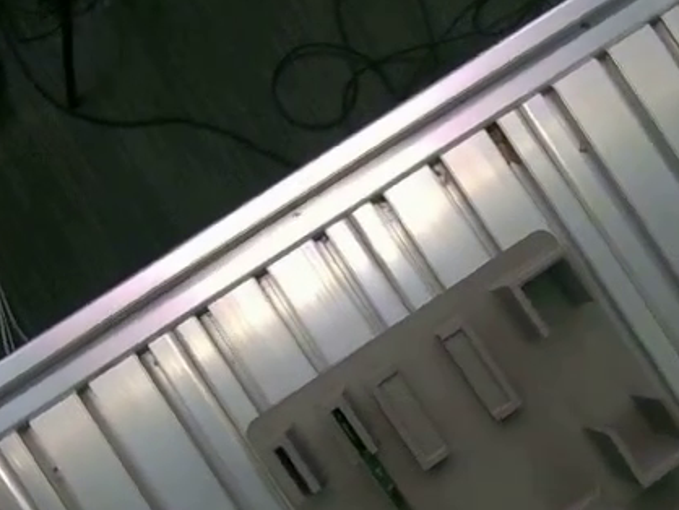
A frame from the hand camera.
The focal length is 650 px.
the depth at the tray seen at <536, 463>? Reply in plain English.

The scene depth at the tray seen at <536, 463> is 34.5cm.

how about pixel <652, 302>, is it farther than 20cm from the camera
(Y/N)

Y.

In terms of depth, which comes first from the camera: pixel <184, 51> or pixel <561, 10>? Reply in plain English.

The nearer to the camera, of pixel <184, 51> and pixel <561, 10>, is pixel <561, 10>.

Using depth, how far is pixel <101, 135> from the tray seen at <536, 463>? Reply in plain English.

Pixel <101, 135> and the tray seen at <536, 463> sit about 112.2cm from each other.

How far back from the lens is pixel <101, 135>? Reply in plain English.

Along the camera's viewing axis, pixel <101, 135> is 126.2cm out.

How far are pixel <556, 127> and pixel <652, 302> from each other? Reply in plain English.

Pixel <652, 302> lies at a distance from pixel <556, 127> of about 11.8cm.

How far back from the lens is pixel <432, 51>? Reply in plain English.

Pixel <432, 51> sits 125.2cm from the camera.

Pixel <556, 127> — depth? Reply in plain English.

From the viewpoint of this photo, pixel <556, 127> is 37.7cm away.

